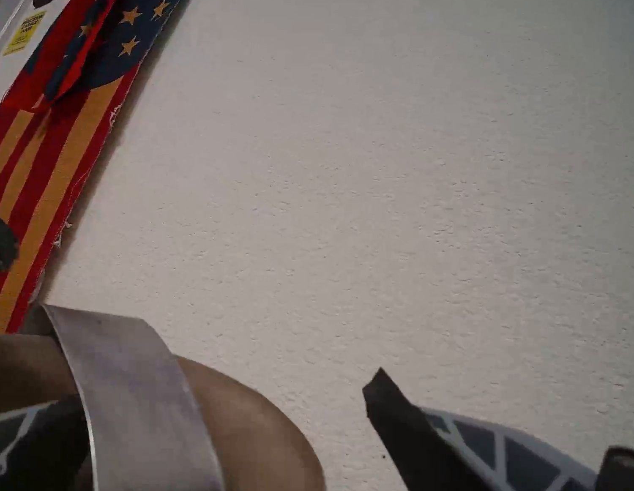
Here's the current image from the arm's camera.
I need to know if the spot at pixel <464, 397> is closer than 100 millimetres to the camera. Write 1 for yes and 0 for no. -> 0
I need to know if the spot at pixel <80, 127> is closer than 700 millimetres to the camera. Write 1 for yes and 0 for no. -> 1
I need to know if the spot at pixel <247, 295> is closer than 700 millimetres to the camera. Write 1 for yes and 0 for no. -> 1
I need to know if the spot at pixel <547, 378> is closer than 300 millimetres to the camera. Write 1 for yes and 0 for no. -> 1
I need to know if the spot at pixel <595, 20> is closer than 640 millimetres to the camera. Write 1 for yes and 0 for no. -> 1
I need to know if the spot at pixel <209, 311> is closer than 160 millimetres to the camera. Write 1 for yes and 0 for no. -> 0
How far back from the lens is the spot at pixel <380, 235>? Tell me briefly. -> Somewhere near 302 millimetres.
Could you tell me how far apart the spot at pixel <80, 127> and the spot at pixel <547, 378> really are? Tell me briefly. -> Best guess: 548 millimetres.
